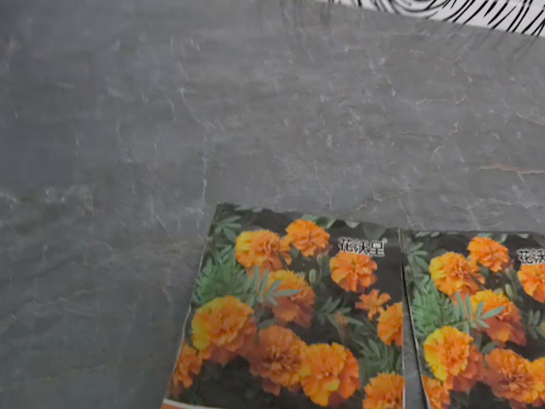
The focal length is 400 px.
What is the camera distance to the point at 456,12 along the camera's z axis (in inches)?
16.00

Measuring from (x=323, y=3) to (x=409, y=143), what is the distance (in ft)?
0.552

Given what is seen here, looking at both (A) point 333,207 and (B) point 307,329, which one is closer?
(B) point 307,329

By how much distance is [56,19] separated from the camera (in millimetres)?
325

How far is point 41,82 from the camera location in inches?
11.32

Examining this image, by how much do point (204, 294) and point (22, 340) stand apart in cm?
8.3

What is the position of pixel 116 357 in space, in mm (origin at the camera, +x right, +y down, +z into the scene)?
(-71, 67, 197)

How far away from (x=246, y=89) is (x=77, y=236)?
14.7 centimetres

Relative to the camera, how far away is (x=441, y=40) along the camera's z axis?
35.4 centimetres

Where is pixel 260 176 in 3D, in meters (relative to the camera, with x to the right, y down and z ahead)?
(-0.006, -0.017, 0.257)

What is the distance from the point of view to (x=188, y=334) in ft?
0.654

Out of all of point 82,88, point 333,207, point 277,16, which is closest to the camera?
point 333,207

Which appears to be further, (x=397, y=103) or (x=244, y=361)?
(x=397, y=103)

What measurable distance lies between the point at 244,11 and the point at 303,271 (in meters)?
0.236

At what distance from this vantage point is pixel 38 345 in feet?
0.650

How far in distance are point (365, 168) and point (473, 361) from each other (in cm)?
12.8

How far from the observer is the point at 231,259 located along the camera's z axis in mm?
222

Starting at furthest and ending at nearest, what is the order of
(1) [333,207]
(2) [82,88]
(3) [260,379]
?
(2) [82,88], (1) [333,207], (3) [260,379]

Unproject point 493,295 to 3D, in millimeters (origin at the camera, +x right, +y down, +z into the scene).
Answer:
(129, 49, 219)

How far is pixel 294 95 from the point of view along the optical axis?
0.984ft

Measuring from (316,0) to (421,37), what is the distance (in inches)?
4.08

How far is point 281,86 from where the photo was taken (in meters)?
0.304

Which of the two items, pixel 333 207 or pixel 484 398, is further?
pixel 333 207
